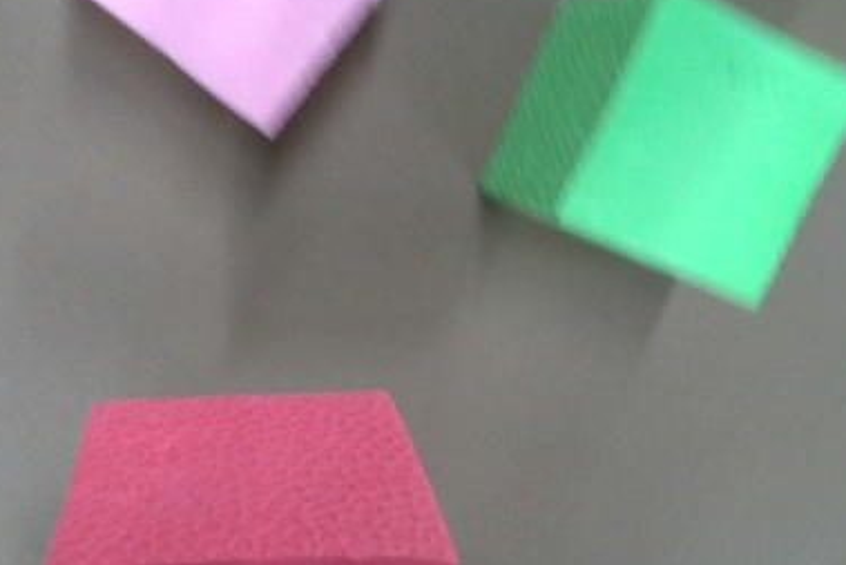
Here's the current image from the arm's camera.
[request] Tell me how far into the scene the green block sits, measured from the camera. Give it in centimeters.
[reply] Approximately 20.4 centimetres.
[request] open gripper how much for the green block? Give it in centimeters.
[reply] Approximately 8.2 centimetres.
